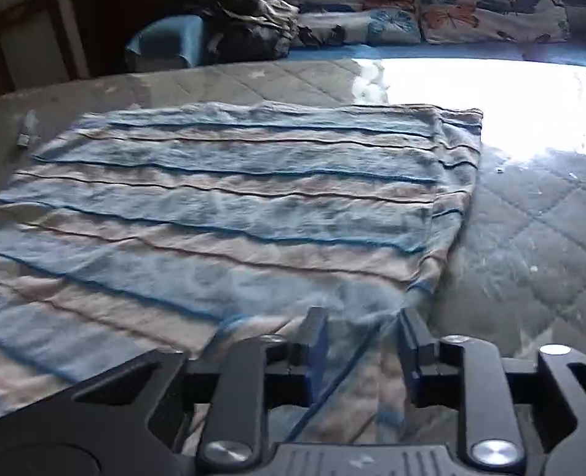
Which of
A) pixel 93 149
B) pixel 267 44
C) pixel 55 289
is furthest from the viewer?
pixel 267 44

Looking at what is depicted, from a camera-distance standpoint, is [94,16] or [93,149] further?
[94,16]

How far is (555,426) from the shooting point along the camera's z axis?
63 millimetres

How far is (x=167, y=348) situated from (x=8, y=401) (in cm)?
10.3

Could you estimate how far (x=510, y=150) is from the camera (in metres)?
0.310

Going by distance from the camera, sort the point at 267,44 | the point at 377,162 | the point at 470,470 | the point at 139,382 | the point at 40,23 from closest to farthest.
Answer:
1. the point at 470,470
2. the point at 139,382
3. the point at 377,162
4. the point at 267,44
5. the point at 40,23

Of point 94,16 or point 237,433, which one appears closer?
point 237,433

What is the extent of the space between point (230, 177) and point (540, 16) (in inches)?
65.26

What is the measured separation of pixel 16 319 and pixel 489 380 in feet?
0.934

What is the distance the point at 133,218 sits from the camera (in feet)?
1.052

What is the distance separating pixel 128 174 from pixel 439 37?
4.838 feet

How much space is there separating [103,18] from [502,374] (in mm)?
3027

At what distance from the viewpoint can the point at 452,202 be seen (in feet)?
0.866

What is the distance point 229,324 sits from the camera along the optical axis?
9.06 inches

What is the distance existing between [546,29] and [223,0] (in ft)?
4.040

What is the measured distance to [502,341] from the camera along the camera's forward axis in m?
0.192

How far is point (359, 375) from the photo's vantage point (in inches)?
7.25

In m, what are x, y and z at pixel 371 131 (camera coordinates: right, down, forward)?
(0.061, -0.085, 0.353)

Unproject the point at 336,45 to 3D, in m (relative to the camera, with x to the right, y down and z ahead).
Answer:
(0.143, -0.695, 1.550)

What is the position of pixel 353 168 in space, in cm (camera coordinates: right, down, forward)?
(4.2, -4.9, 31.6)

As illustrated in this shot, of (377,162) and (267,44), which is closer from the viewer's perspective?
(377,162)

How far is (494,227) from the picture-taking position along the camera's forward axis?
0.823 feet

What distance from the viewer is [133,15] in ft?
7.708
